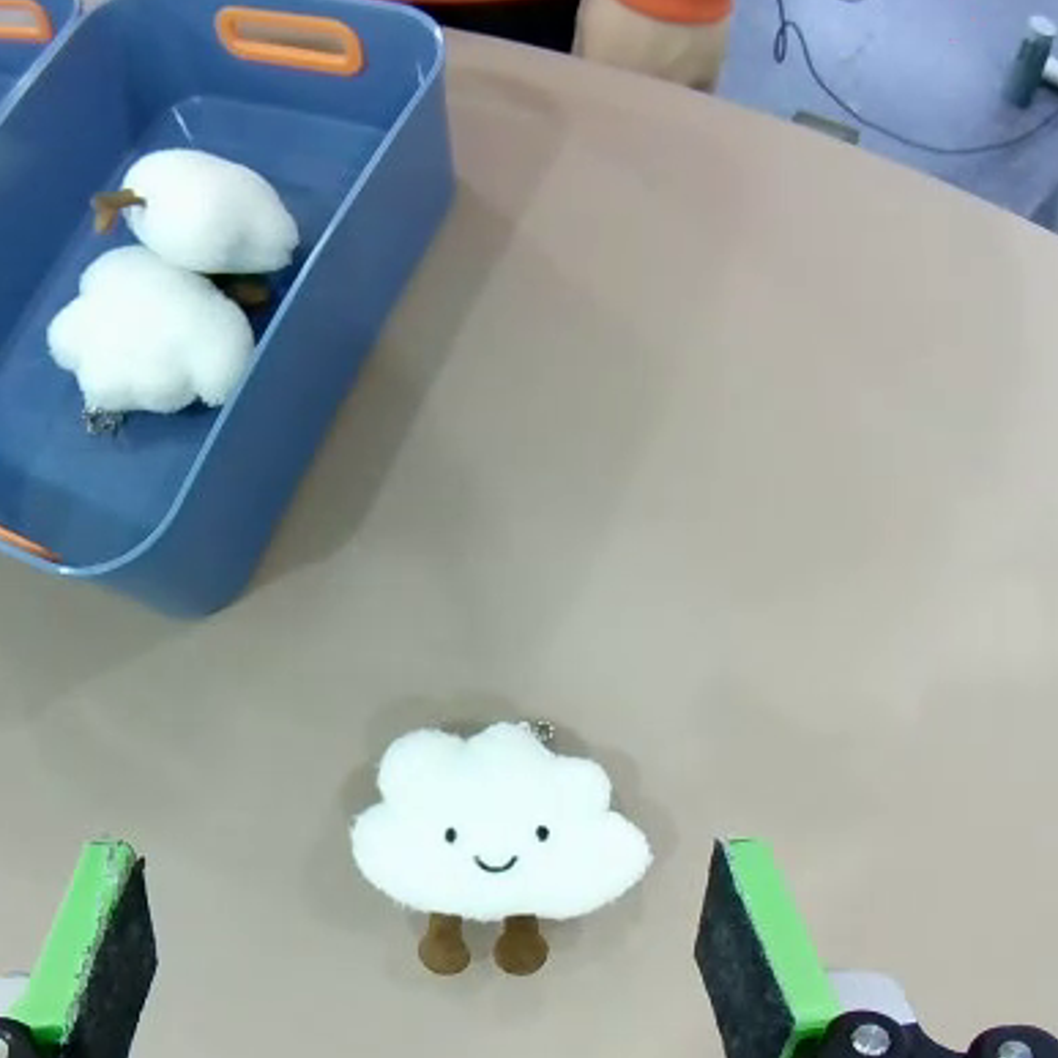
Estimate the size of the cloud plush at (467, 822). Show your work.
Real size ≈ 9.7 cm
Edge pixels: (356, 822), (627, 822)
Size in pixels = 627 − 356 = 271 px
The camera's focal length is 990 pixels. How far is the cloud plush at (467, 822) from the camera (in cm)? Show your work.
Depth = focal length × real size / size in pixels = 990 × 9.7 / 271 = 35.4 cm
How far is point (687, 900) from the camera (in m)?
0.353
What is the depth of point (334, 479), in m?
0.425
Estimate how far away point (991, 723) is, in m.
0.342
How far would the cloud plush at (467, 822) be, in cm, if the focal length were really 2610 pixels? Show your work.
Depth = focal length × real size / size in pixels = 2610 × 9.7 / 271 = 93.4 cm
